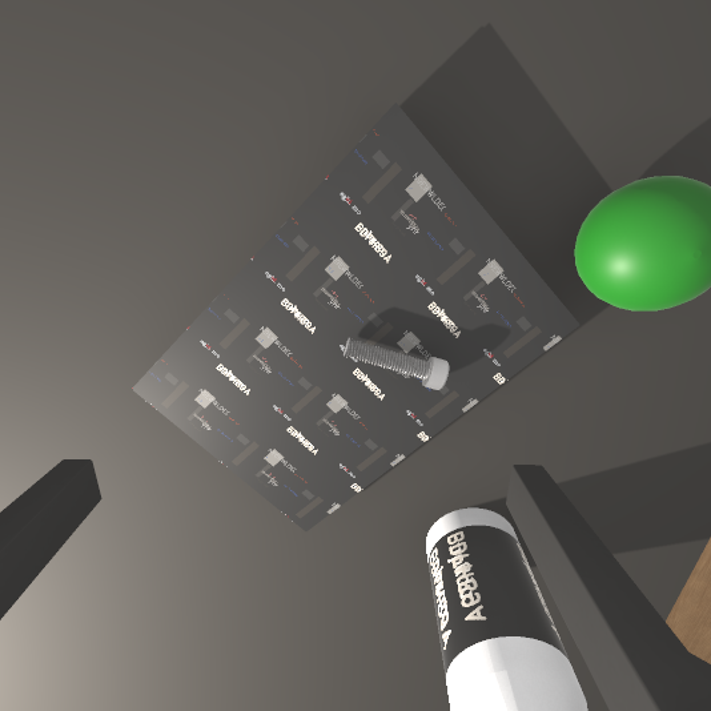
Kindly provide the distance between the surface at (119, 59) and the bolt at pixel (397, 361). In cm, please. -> 19.2 centimetres
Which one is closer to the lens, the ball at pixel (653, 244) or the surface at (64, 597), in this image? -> The ball at pixel (653, 244)
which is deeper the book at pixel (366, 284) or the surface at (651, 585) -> The surface at (651, 585)
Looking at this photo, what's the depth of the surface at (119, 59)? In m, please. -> 0.185 metres
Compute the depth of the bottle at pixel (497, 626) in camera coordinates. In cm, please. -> 19.6 centimetres
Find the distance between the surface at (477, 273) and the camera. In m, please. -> 0.194 metres
